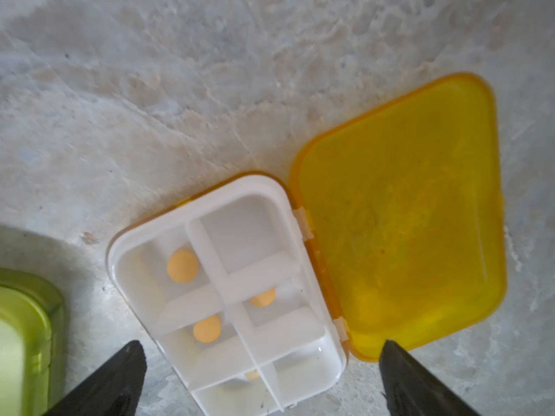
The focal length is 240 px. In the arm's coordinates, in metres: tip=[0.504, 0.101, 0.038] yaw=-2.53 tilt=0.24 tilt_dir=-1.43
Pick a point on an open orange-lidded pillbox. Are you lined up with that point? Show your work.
Open orange-lidded pillbox: at (221, 295)
Spot straight below the gripper: (254, 320)
Error right in the picture: about -0.015 m
Error up in the picture: about 0.013 m
Picture right, in the arm's axes = (cos(yaw), sin(yaw)) = (cos(-2.53), sin(-2.53)) = (-0.819, -0.574)
Picture up, in the arm's axes = (-sin(yaw), cos(yaw)) = (0.574, -0.819)
Move = error right * picture right + error up * picture up = -0.015 * (-0.819, -0.574) + 0.013 * (0.574, -0.819) = (0.020, -0.002) m
New position = tip + move = (0.504, 0.101) + (0.020, -0.002) = (0.524, 0.099) m
Distance to move = sqrt(0.020^2 + (-0.002)^2) = 0.02010 m
Lined up (within 0.02 m)? 0.02010 >= 0.02, so no
